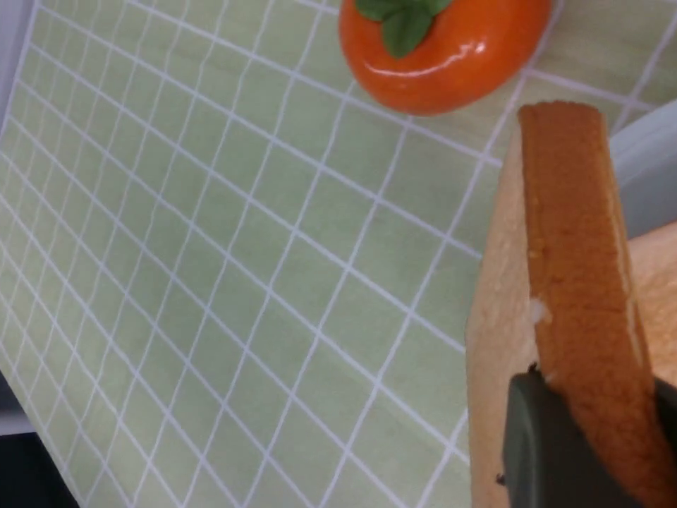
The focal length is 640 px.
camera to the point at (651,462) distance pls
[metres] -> 0.088 metres
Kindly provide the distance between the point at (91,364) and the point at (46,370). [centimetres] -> 9.4 centimetres
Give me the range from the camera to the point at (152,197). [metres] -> 0.503 metres
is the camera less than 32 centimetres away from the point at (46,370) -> no
